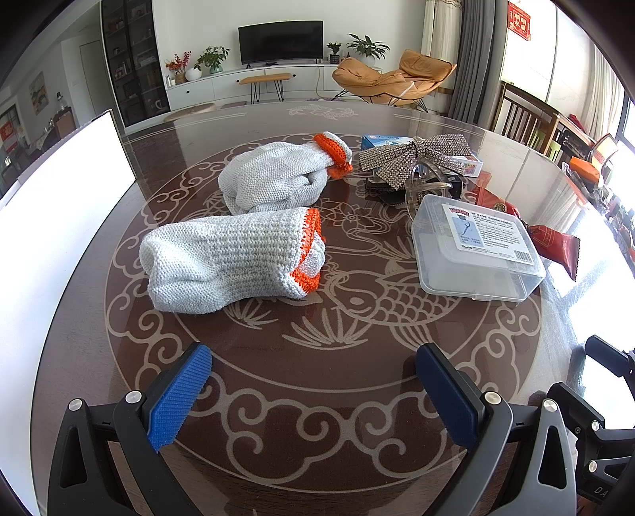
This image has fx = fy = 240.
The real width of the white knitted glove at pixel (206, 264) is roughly 0.046 metres.
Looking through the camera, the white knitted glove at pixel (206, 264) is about 0.118 metres away.
